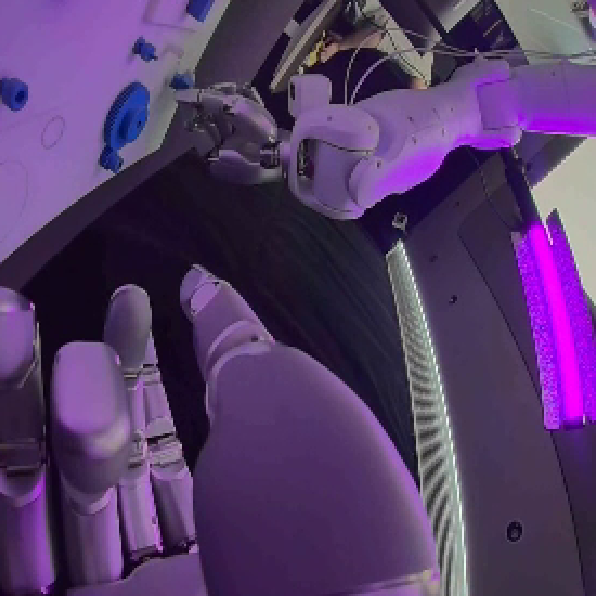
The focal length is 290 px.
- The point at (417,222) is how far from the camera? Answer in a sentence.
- The camera sees the point at (417,222) at a depth of 2.93 m.
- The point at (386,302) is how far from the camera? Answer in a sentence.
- The camera sees the point at (386,302) at a depth of 2.31 m.
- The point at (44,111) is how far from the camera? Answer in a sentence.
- The camera sees the point at (44,111) at a depth of 0.14 m.
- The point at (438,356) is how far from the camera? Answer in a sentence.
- The camera sees the point at (438,356) at a depth of 1.84 m.
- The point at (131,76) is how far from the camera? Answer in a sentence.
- The camera sees the point at (131,76) at a depth of 0.22 m.
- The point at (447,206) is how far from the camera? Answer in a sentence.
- The camera sees the point at (447,206) at a depth of 2.76 m.
